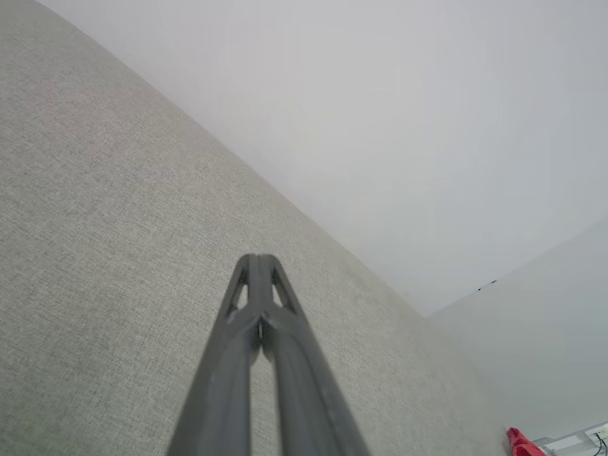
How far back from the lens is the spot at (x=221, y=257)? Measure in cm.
about 27.2 centimetres
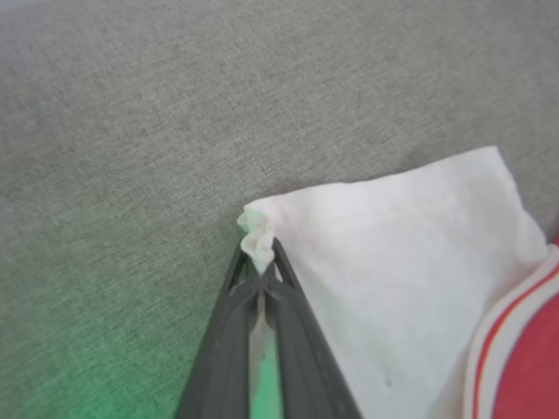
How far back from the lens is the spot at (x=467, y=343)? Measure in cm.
about 12.2 centimetres
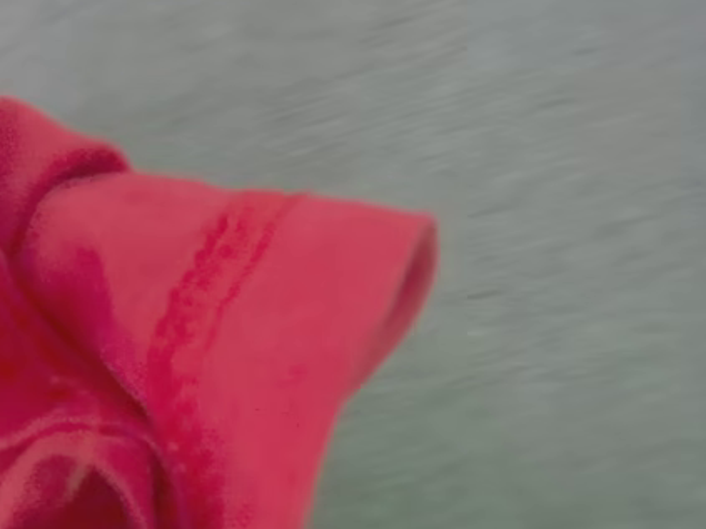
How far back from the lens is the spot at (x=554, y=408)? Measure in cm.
about 15.0 centimetres
